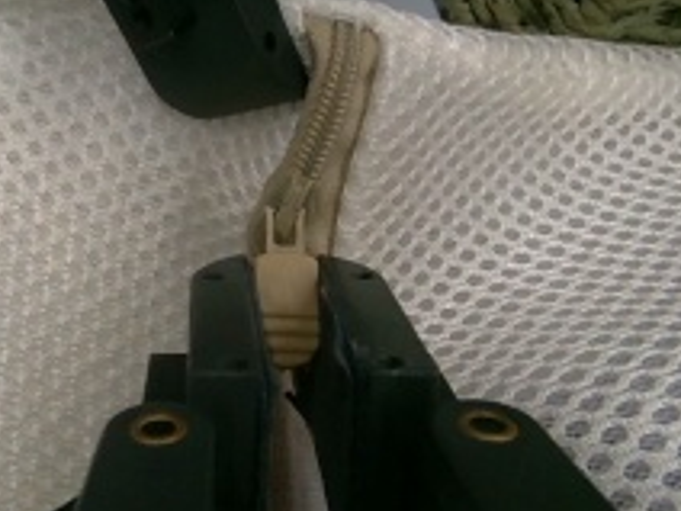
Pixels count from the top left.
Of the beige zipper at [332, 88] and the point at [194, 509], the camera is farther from the beige zipper at [332, 88].
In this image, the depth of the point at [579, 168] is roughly 4.7 inches.
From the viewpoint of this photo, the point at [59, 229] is 4.5 inches away.
